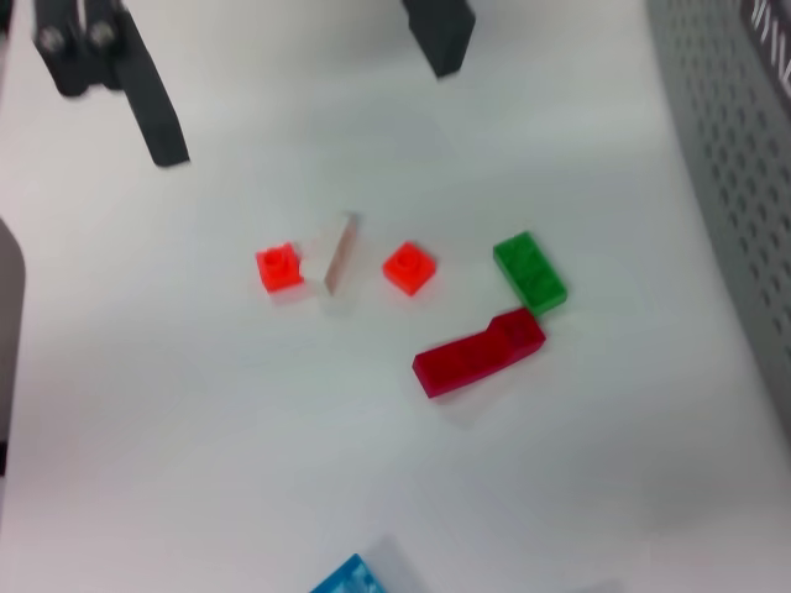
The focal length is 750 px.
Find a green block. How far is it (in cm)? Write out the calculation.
Pixel: (530, 271)
Edge pixels: (509, 238), (551, 308)
Apparent size = √((551 − 509)² + (308 − 238)²) = 82 px
Real size ≈ 3.3 cm
Distance = focal length × real size ÷ apparent size = 750 × 3.3 ÷ 82 = 30.2 cm
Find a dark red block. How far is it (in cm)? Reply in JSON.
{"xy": [478, 351], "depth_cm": 27.6}
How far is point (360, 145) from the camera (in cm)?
34.0
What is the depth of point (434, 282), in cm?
30.2
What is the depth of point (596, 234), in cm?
30.3
